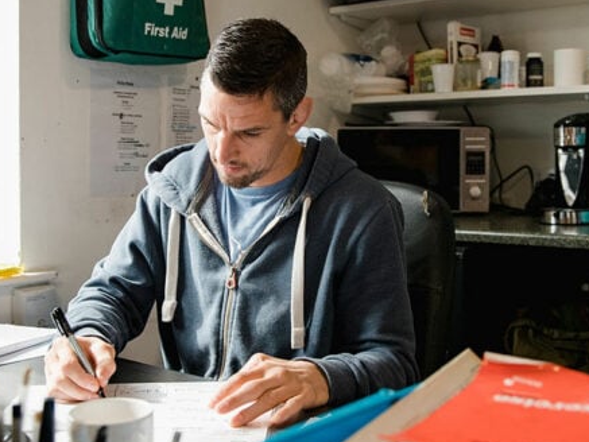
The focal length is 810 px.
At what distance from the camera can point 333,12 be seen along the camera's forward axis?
9.51 ft

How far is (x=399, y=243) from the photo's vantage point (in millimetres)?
1383

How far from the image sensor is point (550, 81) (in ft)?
8.98

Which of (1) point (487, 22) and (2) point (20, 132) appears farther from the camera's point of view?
(1) point (487, 22)

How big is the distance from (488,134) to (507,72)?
0.22 meters

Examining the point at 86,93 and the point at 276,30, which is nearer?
the point at 276,30

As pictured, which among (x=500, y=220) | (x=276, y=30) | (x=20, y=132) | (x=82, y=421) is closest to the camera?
(x=82, y=421)

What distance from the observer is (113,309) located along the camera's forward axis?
1397mm

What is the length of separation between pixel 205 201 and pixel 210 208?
2cm

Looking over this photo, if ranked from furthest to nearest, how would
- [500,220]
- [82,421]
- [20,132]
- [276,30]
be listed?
[500,220] → [20,132] → [276,30] → [82,421]

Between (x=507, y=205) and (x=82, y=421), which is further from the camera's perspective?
(x=507, y=205)

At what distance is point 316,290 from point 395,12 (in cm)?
176

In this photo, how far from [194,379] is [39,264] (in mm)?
894

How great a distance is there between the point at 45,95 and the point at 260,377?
1.16 m

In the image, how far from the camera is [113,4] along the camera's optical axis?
1.89m

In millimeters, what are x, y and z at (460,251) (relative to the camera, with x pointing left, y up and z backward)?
(-449, -83, -2241)

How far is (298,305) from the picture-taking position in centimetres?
136

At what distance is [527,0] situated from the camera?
106 inches

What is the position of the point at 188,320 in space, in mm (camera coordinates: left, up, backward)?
(195, -181, -1476)

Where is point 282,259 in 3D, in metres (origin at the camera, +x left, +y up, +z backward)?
(0.02, -0.07, -1.41)

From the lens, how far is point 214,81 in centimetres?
134

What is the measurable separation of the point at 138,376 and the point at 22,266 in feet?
2.67

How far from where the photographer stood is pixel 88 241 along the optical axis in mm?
2057
